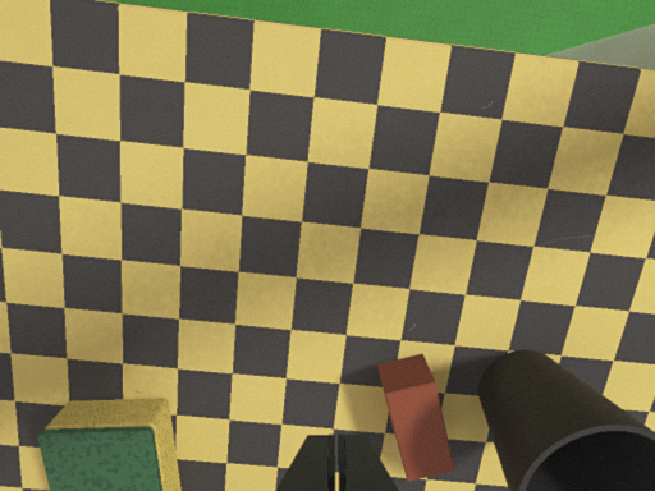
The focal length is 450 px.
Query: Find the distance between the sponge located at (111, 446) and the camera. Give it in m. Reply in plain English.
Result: The sponge located at (111, 446) has a depth from the camera of 0.25 meters.
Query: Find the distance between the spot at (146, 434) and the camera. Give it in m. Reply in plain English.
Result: The spot at (146, 434) has a depth from the camera of 0.25 meters.
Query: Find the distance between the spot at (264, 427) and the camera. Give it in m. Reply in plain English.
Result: The spot at (264, 427) has a depth from the camera of 0.29 meters.
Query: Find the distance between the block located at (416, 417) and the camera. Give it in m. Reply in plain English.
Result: The block located at (416, 417) has a depth from the camera of 0.25 meters.
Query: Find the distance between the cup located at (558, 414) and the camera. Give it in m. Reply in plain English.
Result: The cup located at (558, 414) has a depth from the camera of 0.21 meters.
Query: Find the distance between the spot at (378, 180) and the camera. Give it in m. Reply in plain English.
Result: The spot at (378, 180) has a depth from the camera of 0.25 meters.
